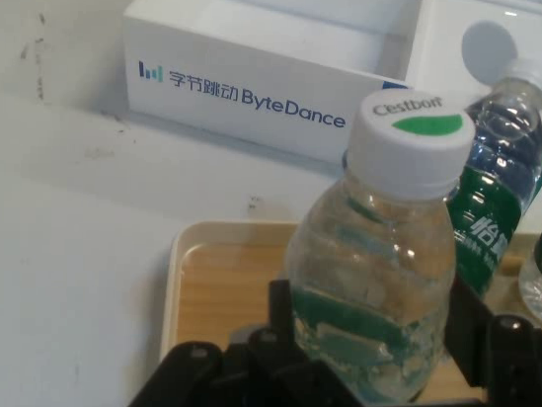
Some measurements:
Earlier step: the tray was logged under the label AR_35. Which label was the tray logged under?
The tray was logged under the label AR_35.
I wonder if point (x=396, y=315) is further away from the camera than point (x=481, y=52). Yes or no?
no
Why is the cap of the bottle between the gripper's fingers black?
It's not black; the cap is white.
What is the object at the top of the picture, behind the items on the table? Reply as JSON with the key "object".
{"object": "white box"}
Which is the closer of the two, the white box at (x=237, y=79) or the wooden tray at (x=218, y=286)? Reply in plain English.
The wooden tray is nearer the lens.
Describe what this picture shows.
A black gripper is at a clear bottle with a white cap above a tray on a white table, with another bottle and a white ByteDance box behind it.
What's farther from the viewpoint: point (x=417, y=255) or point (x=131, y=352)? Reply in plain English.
Point (x=131, y=352) lies farther out.
